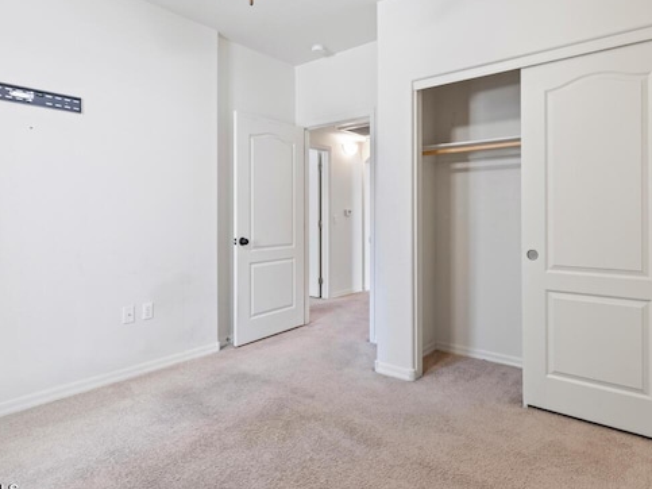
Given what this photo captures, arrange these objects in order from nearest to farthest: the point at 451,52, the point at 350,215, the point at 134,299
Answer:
the point at 451,52 < the point at 134,299 < the point at 350,215

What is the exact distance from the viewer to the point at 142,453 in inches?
84.3

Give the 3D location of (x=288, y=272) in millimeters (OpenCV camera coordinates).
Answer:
(-375, 277, 4239)

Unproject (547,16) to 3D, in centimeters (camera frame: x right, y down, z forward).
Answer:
(127, -130, 218)

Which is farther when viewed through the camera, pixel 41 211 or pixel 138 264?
pixel 138 264

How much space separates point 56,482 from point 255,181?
2.62m

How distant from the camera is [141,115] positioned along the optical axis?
3167mm

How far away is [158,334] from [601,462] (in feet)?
9.90

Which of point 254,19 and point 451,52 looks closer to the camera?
point 451,52

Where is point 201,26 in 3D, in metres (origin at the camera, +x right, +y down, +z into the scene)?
(-1.05, -1.86, 3.47)

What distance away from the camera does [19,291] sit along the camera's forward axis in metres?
2.66

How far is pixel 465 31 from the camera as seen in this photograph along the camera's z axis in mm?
2519

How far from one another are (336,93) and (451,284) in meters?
2.19

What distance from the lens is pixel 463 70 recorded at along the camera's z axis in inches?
101

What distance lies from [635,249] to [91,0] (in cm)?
374

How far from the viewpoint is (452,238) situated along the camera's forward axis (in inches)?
135

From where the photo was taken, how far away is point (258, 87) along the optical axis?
13.3 feet

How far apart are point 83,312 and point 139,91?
166 centimetres

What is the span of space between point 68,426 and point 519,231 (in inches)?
126

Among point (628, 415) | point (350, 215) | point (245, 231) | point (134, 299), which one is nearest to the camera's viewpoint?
point (628, 415)

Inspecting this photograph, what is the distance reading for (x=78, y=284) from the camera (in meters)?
2.90

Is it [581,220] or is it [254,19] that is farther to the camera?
[254,19]

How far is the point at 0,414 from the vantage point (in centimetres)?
261
